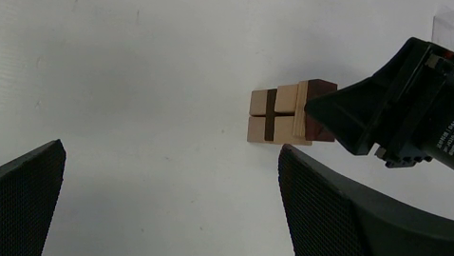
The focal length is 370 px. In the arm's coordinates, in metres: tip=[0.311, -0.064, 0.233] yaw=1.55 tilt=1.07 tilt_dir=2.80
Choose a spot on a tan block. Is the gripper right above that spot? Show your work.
Tan block: at (287, 91)
Going straight down, the gripper lands at: (58, 142)
Error right in the picture: about 0.228 m
Error up in the picture: about 0.057 m
Picture right, in the arm's axes = (cos(yaw), sin(yaw)) = (cos(1.55), sin(1.55)) = (0.021, 1.000)
Picture up, in the arm's axes = (-sin(yaw), cos(yaw)) = (-1.000, 0.021)
Move = error right * picture right + error up * picture up = 0.228 * (0.021, 1.000) + 0.057 * (-1.000, 0.021) = (-0.052, 0.229) m
Target = tip + move = (0.311, -0.064) + (-0.052, 0.229) = (0.259, 0.165) m
Length of the move = sqrt((-0.052)^2 + 0.229^2) = 0.235 m
Lined up (within 0.02 m)? 0.235 >= 0.02, so no
